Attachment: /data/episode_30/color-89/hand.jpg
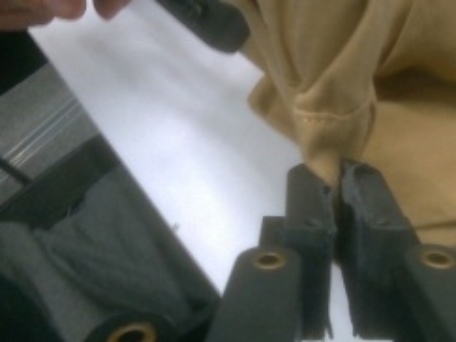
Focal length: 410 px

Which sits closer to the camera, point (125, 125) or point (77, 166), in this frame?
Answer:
Point (125, 125)
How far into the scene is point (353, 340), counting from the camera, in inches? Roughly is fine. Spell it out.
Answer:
Five inches
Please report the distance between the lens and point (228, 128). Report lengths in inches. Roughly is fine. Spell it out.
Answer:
Eight inches
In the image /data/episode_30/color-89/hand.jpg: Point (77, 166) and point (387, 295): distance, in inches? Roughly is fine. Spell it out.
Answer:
Fifteen inches
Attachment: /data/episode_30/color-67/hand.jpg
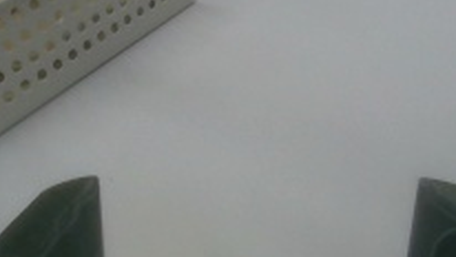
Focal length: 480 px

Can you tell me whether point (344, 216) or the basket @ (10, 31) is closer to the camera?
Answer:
Point (344, 216)
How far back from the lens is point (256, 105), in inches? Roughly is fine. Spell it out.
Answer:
Thirteen inches
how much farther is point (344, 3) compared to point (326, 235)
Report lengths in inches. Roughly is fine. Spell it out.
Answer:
Eight inches
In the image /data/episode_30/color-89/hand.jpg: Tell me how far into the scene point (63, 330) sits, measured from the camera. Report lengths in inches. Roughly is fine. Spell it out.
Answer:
Eleven inches
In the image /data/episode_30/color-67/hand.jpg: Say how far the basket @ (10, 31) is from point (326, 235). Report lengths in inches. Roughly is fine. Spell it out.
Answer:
Nine inches
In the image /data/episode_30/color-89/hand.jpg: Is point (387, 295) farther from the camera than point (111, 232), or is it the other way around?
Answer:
Point (111, 232)
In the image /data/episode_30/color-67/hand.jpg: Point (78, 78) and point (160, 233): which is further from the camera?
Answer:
Point (78, 78)
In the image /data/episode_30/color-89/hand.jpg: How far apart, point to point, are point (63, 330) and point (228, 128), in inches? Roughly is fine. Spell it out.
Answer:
Seven inches
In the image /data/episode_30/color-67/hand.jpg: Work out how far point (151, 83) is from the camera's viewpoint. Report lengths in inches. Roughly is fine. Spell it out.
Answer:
Fourteen inches
